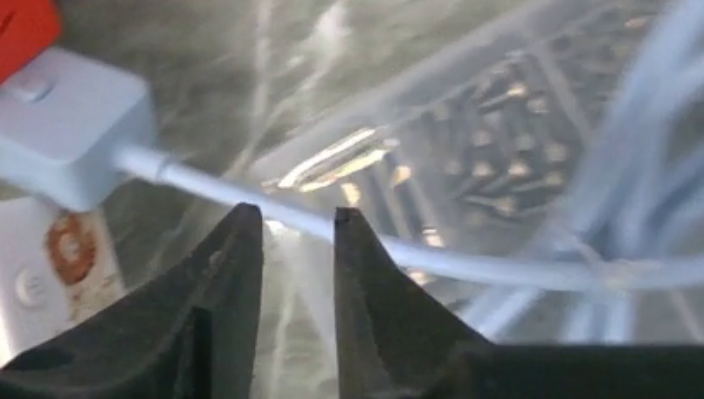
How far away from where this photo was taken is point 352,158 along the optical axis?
0.909 ft

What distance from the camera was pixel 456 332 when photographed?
0.085 metres

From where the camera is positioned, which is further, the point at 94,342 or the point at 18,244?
the point at 18,244

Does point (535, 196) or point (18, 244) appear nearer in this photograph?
point (18, 244)

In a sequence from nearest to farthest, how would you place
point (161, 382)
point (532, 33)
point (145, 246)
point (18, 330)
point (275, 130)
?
point (161, 382), point (18, 330), point (532, 33), point (275, 130), point (145, 246)

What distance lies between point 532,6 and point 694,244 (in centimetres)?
9.4

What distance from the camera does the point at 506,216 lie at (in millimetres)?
264

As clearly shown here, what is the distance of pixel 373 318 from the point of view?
89mm

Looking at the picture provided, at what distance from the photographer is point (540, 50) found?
0.255m

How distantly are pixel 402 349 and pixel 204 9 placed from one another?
0.235 m

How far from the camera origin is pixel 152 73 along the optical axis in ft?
0.971

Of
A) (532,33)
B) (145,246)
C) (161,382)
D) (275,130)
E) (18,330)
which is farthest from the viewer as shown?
(145,246)

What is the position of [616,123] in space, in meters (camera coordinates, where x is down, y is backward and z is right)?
(-0.019, -0.185, 0.065)

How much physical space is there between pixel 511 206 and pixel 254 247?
15.7 centimetres

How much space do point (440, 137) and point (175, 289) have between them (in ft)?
0.593

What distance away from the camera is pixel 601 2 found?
24.8 centimetres

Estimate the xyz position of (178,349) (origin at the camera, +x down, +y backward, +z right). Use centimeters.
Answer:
(1.5, -7.8, -1.8)

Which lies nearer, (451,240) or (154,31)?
(451,240)

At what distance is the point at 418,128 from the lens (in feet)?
0.882

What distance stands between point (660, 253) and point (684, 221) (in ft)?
0.040

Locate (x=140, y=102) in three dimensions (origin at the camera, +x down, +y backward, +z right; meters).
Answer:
(-0.031, -0.237, -0.068)

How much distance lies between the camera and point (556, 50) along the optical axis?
25.3cm

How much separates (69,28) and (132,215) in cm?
8.3
